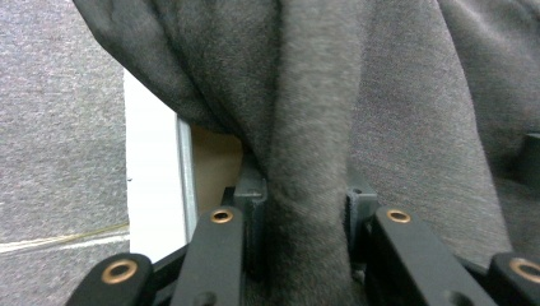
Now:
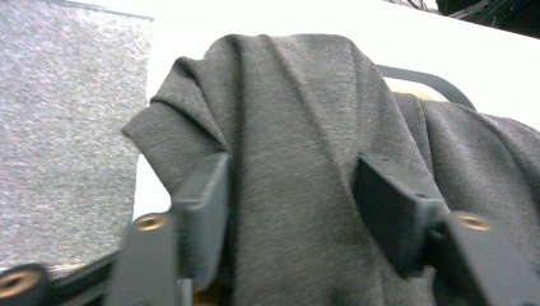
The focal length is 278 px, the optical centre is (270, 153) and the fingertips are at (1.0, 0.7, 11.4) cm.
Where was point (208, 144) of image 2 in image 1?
[206, 7]
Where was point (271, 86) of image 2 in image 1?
out of view
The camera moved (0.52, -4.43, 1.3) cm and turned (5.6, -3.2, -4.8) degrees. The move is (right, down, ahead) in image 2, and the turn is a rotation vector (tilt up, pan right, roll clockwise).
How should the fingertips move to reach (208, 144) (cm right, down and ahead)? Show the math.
Match in image 1: (206, 7)
Lens distortion: small
Without the rotation = (206, 7) rotated by (-5.6, 3.2, 4.8) degrees = (235, 37)
Disparity in y = 37 - 144 = -107 px
Pixels from centre = 37 - 153 = -116 px
Depth = (focal length * move down - pixels from centre * move ahead) / disparity = (278 * (-4.43) - (-116) * 1.3) / (-107) = (-1231.54 - (-150.8)) / (-107) = -1080.74 / (-107) = 10.1 cm
Right of the camera = (x - centre x) * depth / focal length = (208 - 270) * 10.1 / 278 = -2.3 cm
Down from the camera = (y - centre y) * depth / focal length = (144 - 153) * 10.1 / 278 = -0.3 cm
From the fingertips = (right, down, depth) - fingertips = (-2.3, -0.3, 10.1) - (1.0, 0.7, 11.4) = (-3.3, -1.0, -1.3) cm
Between the fingers? maybe
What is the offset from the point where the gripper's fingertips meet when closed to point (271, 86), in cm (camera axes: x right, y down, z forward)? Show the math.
Match in image 1: out of view, so can't triangulate
Depth by eye ≈ 11.8 cm
Right of the camera = (x - centre x) * depth / focal length = (271 - 270) * 11.8 / 278 = 0.0 cm
Down from the camera = (y - centre y) * depth / focal length = (86 - 153) * 11.8 / 278 = -2.8 cm
From the fingertips = (right, down, depth) - fingertips = (0.0, -2.8, 11.8) - (1.0, 0.7, 11.4) = (-1.0, -3.5, 0.4) cm
Between the fingers? no
